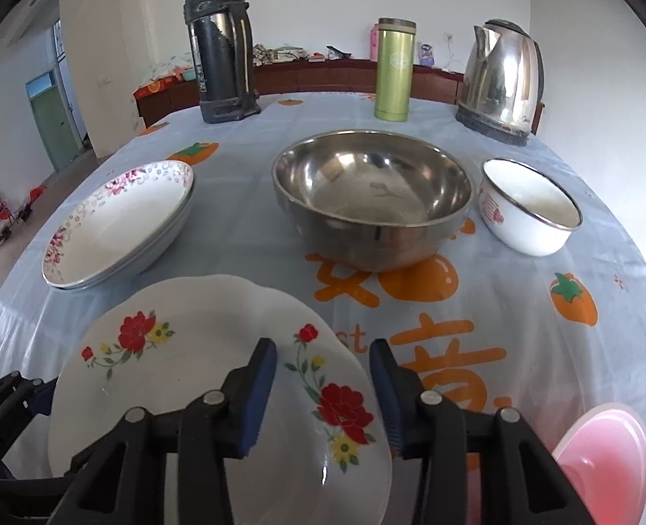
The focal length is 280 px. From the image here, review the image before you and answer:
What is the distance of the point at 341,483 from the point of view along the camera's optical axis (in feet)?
0.26

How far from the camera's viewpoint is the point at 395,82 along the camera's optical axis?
362mm

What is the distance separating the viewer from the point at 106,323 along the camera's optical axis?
0.400 feet

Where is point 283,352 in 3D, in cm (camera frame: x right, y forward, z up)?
(-1.8, 12.2, -4.2)

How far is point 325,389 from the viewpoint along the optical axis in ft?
0.35

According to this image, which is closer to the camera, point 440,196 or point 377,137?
point 440,196

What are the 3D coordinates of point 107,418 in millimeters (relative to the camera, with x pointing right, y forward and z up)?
(-123, 99, -86)

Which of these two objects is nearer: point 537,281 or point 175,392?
point 175,392

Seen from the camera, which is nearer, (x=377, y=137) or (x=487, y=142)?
(x=377, y=137)

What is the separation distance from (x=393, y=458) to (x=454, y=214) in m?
0.12

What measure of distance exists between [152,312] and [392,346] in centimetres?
13.8

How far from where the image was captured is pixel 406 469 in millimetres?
94

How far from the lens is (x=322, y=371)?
110mm

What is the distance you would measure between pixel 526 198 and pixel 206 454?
1.024 ft

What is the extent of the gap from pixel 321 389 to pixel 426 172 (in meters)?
0.16

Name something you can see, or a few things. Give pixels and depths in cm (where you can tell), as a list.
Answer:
- white enamel bowl (528, 208)
- wide steel bowl (373, 199): 18.8 cm
- black flask (221, 52): 35.1 cm
- pink plastic bowl (606, 463)

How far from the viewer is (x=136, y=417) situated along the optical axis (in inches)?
2.27

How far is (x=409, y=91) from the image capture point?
0.38 m
